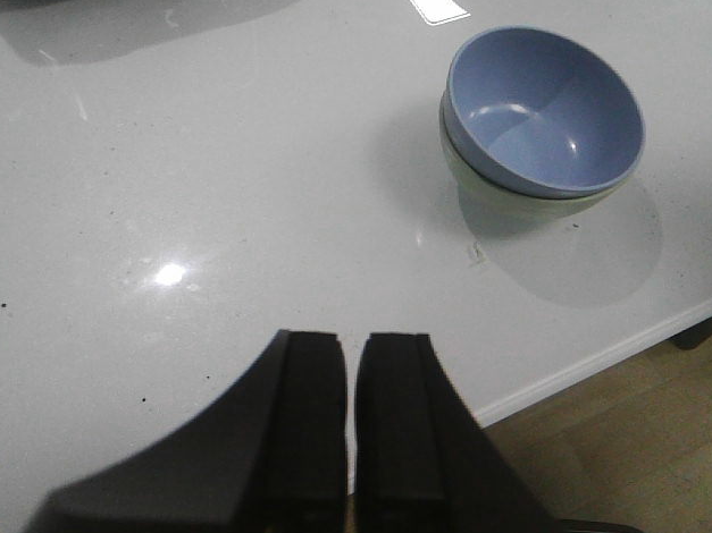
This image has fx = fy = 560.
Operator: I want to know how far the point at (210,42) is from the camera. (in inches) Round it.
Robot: 19 inches
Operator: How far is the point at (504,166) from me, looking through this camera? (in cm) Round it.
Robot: 32 centimeters
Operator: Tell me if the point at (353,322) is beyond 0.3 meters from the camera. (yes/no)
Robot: Yes
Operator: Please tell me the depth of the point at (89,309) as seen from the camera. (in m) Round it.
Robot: 0.36 meters
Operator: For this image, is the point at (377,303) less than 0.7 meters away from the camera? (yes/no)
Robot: Yes
